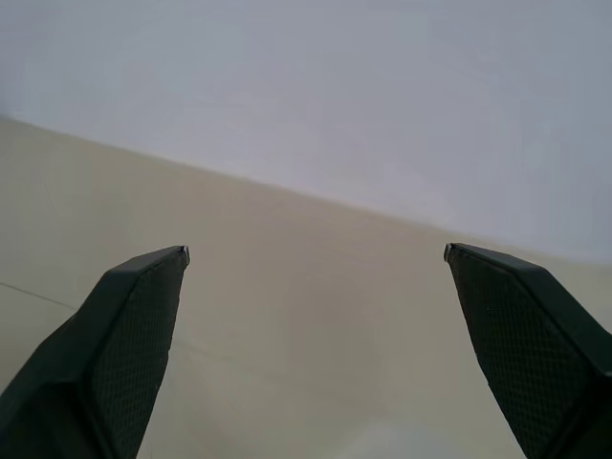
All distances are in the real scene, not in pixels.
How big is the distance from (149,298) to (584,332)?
7.8cm

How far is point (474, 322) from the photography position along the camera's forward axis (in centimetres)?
9.0

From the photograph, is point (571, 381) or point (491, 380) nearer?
point (571, 381)

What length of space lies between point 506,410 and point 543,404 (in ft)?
0.04

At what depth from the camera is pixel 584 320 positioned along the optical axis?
0.06 meters

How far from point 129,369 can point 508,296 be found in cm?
7.2

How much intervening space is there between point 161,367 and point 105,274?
0.02 metres

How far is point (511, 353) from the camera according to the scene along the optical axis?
0.239 feet

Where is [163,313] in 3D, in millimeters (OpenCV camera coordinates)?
(-31, 19, 84)

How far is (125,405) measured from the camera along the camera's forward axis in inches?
2.56

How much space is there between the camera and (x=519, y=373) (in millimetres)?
71

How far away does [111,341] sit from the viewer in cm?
6.1

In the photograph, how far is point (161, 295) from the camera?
0.273 feet

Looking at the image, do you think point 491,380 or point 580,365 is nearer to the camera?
point 580,365

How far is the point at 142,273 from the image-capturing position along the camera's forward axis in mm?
74

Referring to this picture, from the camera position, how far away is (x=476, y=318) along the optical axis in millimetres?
88

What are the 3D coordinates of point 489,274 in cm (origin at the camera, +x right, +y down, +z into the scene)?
(4.1, 1.0, 8.1)

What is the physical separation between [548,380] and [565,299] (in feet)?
0.05

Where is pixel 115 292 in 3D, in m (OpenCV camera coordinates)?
(-0.034, 0.012, 0.069)
